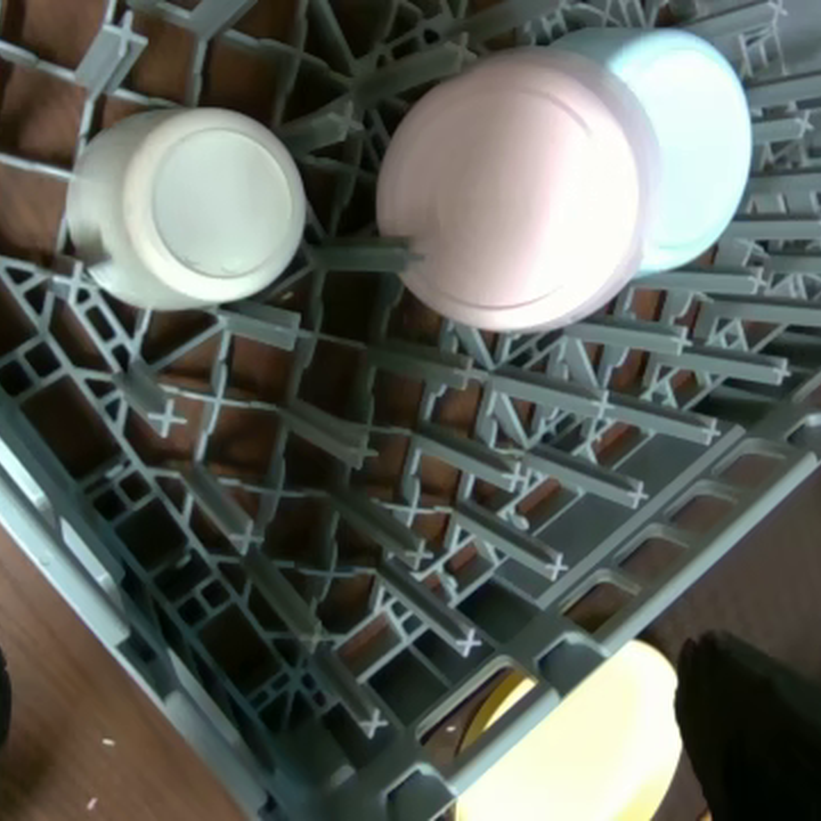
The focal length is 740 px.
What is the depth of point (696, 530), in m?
0.393
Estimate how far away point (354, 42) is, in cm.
33.7
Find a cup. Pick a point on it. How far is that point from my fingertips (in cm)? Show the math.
Where the fingertips would meet: pixel (327, 675), depth ≈ 9.5 cm
Cup: pixel (185, 192), depth ≈ 22.3 cm
Ahead = object depth - fingertip depth = 22.3 - 9.5 = 12.8 cm
Right of the fingertips ≈ -4.4 cm
Down from the fingertips ≈ -10.0 cm
Straight-line distance = √(ahead² + right² + down²) = √(12.8² + (-4.4)² + (-10.0)²) = 16.8 cm
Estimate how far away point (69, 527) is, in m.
0.265
